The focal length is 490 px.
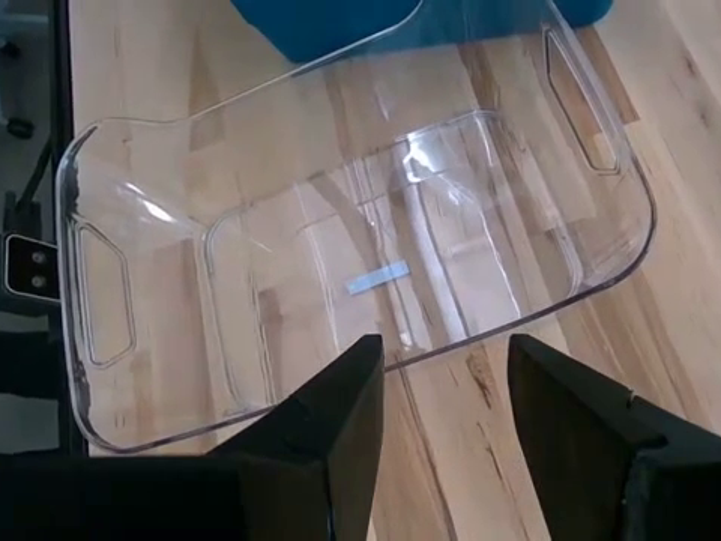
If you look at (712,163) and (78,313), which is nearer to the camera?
(712,163)

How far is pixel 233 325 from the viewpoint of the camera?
0.33 meters

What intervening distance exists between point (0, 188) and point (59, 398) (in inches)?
66.45

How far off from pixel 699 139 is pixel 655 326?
116mm

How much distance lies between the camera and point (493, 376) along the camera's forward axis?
10.60 inches

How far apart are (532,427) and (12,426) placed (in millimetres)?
1658

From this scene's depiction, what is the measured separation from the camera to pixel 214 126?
15.02 inches

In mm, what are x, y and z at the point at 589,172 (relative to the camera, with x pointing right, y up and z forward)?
(138, 59, 282)

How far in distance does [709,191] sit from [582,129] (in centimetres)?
8.1

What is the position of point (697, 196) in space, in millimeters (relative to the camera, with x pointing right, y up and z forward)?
(192, 42, 259)

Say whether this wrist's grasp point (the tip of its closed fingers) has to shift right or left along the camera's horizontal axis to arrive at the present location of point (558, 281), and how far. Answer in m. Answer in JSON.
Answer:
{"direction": "right", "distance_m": 0.093}

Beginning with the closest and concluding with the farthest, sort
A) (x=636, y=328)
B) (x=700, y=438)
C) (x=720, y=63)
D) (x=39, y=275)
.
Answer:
(x=700, y=438) → (x=636, y=328) → (x=720, y=63) → (x=39, y=275)

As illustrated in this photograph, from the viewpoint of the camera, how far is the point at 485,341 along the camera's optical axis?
0.28 m

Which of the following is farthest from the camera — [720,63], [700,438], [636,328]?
[720,63]

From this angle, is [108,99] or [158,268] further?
[108,99]

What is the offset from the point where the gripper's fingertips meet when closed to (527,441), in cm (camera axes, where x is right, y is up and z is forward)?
(1.1, -1.4, -1.7)

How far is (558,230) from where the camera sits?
0.916ft

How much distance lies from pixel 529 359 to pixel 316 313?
235mm

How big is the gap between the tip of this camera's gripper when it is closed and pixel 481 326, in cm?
17.9

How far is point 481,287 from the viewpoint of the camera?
285 millimetres

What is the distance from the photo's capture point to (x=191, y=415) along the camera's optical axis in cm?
32.3

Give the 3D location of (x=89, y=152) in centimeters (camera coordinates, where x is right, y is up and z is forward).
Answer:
(-21.8, 9.5, 41.4)

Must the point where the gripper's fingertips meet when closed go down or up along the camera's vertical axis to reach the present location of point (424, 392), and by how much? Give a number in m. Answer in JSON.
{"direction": "down", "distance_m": 0.052}

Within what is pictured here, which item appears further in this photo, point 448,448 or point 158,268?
point 158,268

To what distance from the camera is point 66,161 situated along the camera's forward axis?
0.26 metres

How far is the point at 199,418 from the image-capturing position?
0.32 metres

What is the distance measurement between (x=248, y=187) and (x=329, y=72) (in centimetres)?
10.3
